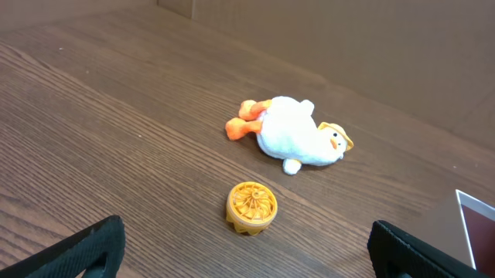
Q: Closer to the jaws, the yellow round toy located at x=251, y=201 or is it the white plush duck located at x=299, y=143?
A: The yellow round toy.
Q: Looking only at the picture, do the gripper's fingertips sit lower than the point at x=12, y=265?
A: No.
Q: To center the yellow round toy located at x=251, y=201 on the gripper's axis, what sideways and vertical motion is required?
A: 4 mm to the right / 93 mm down.
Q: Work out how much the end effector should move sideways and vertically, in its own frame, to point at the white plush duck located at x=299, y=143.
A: 63 mm to the right / 68 mm down.
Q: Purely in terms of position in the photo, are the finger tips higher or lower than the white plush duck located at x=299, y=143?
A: Lower.
